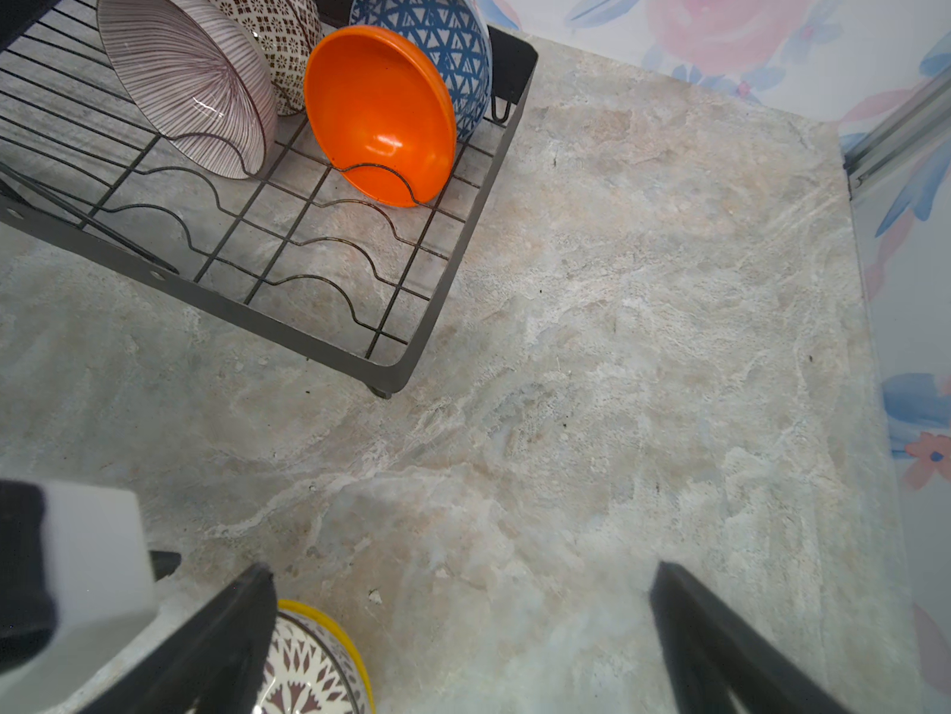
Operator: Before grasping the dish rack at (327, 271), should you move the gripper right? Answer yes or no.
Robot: no
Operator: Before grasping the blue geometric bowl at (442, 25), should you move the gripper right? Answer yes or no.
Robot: no
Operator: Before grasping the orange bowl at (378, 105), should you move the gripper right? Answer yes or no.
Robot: no
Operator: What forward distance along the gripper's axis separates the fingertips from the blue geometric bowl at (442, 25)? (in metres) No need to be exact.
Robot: 0.27
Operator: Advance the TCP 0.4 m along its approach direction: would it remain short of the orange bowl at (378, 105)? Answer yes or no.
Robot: no
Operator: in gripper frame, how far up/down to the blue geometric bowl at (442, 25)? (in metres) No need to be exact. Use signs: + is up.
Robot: 0.15
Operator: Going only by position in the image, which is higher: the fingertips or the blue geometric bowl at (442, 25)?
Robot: the blue geometric bowl at (442, 25)
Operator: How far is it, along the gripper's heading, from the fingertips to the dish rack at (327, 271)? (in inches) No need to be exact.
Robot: 10
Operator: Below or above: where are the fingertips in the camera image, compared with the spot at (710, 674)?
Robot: above
